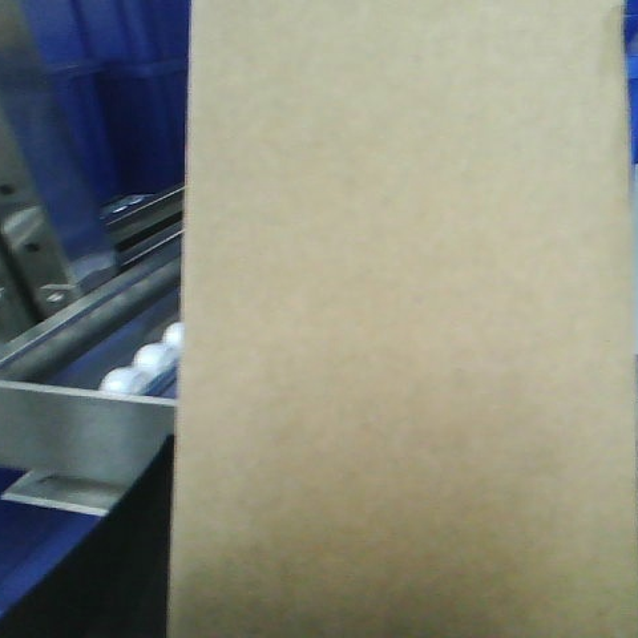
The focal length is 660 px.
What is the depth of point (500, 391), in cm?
8.2
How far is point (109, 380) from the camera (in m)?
0.417
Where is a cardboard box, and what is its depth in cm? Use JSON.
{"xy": [406, 319], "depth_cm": 8.2}
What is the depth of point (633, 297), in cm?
8.2
